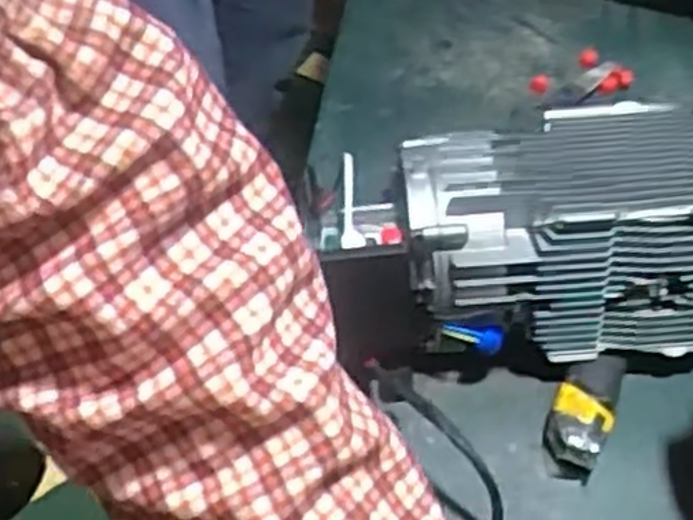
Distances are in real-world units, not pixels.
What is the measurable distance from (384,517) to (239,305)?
0.08 meters

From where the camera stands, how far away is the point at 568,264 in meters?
0.56

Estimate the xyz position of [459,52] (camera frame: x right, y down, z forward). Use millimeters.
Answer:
(100, -183, 836)

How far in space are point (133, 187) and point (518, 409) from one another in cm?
43.0

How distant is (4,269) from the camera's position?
25.4 cm

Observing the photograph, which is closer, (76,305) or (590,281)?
(76,305)

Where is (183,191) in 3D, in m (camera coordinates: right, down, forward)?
(-0.043, -0.018, 0.255)

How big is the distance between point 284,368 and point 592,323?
1.215ft

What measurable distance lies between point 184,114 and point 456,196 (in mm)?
332

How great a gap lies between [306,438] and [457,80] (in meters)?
0.60

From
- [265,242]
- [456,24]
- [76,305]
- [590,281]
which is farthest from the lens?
[456,24]

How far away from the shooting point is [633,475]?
59.1 centimetres

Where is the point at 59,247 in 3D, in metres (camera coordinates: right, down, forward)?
(-0.075, -0.003, 0.254)

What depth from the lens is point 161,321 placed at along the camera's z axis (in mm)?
254

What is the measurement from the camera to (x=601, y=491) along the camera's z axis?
58.6 cm

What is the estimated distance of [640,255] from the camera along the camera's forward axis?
0.56 m

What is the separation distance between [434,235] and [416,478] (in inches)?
11.46

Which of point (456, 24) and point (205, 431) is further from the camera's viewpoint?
point (456, 24)

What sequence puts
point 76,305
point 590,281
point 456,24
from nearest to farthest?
point 76,305 < point 590,281 < point 456,24

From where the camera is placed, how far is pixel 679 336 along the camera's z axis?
0.60m

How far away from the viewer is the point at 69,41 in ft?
0.81

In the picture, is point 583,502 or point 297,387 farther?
point 583,502

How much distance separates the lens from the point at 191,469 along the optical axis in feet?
0.88
